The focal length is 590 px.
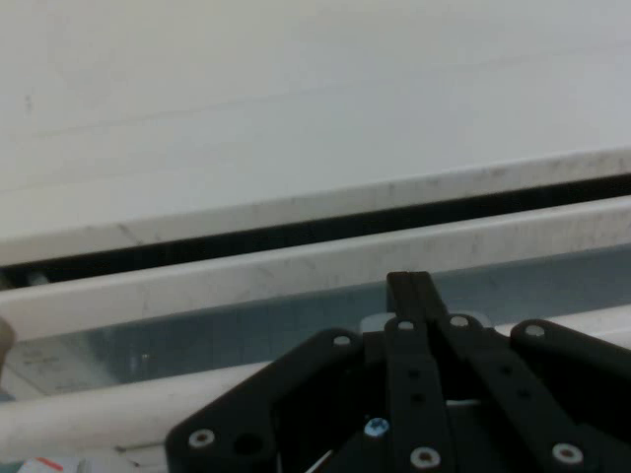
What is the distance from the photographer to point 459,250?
0.194 meters

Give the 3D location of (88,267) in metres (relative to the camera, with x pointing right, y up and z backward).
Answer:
(-0.075, -0.010, -0.197)

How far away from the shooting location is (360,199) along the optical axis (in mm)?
197

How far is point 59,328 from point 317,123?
0.363 ft

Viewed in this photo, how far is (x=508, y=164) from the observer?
197mm

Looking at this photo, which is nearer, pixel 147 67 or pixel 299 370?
pixel 299 370

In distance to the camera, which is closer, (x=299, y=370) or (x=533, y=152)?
(x=299, y=370)

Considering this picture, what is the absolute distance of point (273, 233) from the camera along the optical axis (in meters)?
0.200

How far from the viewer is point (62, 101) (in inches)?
9.00

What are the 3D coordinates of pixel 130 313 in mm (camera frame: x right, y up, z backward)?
(-60, -25, -193)

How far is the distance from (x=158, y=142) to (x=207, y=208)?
1.48 inches

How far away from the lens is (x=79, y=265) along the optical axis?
0.645 ft

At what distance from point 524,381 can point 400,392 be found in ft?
0.076

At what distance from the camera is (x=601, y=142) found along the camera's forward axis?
0.653ft

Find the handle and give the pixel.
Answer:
(99, 424)

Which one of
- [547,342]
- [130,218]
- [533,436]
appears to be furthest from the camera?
[130,218]

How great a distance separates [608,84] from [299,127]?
0.368 ft

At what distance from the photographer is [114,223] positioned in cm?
19.0
